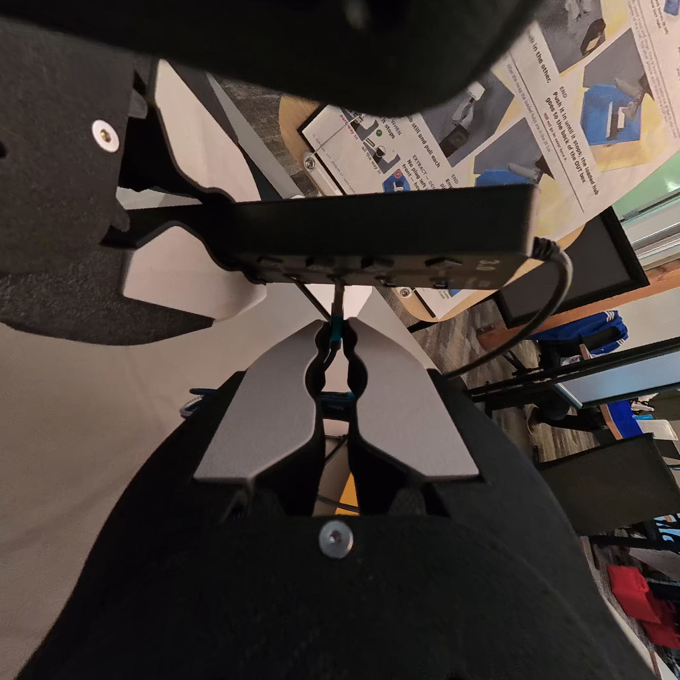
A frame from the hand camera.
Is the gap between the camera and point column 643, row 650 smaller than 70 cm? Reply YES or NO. NO
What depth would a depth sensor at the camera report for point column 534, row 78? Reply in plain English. Estimated at 28.5 cm.
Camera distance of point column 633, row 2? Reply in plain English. About 27.4 cm from the camera.
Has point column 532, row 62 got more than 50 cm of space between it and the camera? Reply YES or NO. NO
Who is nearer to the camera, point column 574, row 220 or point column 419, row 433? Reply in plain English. The nearer one is point column 419, row 433.
